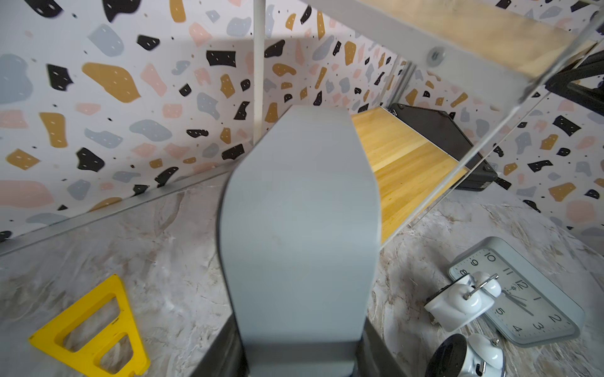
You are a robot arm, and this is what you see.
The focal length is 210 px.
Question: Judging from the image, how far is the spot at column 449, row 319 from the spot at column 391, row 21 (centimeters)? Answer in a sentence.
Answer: distance from the spot at column 449, row 319 to the spot at column 391, row 21 is roughly 36.2 centimeters

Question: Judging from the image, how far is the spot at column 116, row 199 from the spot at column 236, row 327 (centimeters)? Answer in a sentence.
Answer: distance from the spot at column 116, row 199 to the spot at column 236, row 327 is roughly 44.9 centimeters

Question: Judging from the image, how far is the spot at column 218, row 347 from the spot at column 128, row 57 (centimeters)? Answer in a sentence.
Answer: distance from the spot at column 218, row 347 to the spot at column 128, row 57 is roughly 36.3 centimeters

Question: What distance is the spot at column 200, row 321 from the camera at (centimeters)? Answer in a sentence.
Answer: Looking through the camera, the spot at column 200, row 321 is about 29.4 centimeters away.

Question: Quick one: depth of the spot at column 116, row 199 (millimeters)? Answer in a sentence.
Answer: The camera is separated from the spot at column 116, row 199 by 391 millimeters.

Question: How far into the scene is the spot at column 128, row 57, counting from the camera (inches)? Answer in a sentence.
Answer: The camera is separated from the spot at column 128, row 57 by 11.0 inches.

